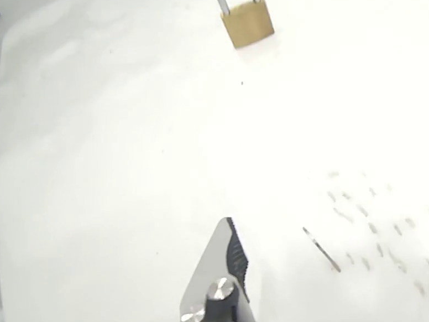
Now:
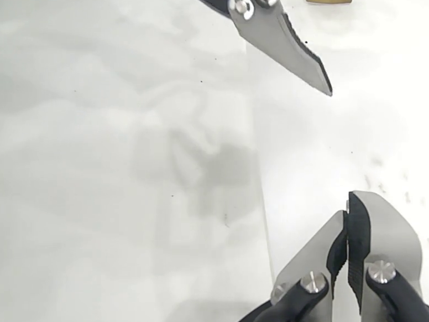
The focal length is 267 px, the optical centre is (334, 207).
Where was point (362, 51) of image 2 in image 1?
[295, 70]
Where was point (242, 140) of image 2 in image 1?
[203, 191]
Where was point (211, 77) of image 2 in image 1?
[167, 147]
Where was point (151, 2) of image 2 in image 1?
[109, 105]
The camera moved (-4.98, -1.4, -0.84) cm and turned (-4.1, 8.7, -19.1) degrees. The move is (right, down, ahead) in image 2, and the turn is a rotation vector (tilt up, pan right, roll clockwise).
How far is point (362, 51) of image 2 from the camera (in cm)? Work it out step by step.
In image 1: (295, 70)
Lens distortion: small
Corrected for the turn = (295, 70) rotated by (4.1, -8.7, 19.1) degrees = (305, 29)
Shift in x = 305 − 362 = -57 px
Pixels from centre = 305 − 334 = -29 px
Depth = (focal length × move right − pixels from centre × move ahead) / shift = (267 × (-4.98) − (-29) × (-0.84)) / (-57) = (-1329.66 − 24.36) / (-57) = -1354.02 / (-57) = 23.8 cm
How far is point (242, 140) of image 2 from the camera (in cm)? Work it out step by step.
In image 1: (203, 191)
Lens distortion: small
Corrected for the turn = (203, 191) rotated by (4.1, -8.7, 19.1) degrees = (164, 116)
Shift in x = 164 − 242 = -78 px
Pixels from centre = 164 − 334 = -170 px
Depth = (focal length × move right − pixels from centre × move ahead) / shift = (267 × (-4.98) − (-170) × (-0.84)) / (-78) = (-1329.66 − 142.8) / (-78) = -1472.46 / (-78) = 18.9 cm
